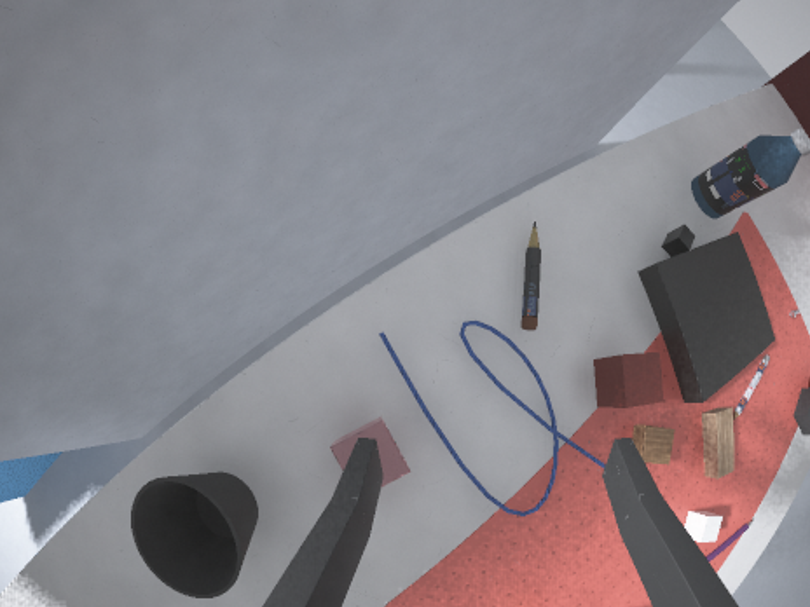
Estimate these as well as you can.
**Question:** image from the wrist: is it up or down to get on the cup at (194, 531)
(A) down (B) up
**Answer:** (A) down

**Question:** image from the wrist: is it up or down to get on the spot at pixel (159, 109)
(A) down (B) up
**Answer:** (B) up

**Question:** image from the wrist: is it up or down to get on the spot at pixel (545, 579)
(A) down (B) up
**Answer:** (A) down

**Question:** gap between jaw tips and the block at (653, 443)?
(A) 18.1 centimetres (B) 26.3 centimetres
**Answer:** (B) 26.3 centimetres

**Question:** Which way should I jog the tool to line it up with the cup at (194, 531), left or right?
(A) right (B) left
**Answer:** (B) left

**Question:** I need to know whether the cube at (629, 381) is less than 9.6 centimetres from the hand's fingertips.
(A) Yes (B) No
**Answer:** (B) No

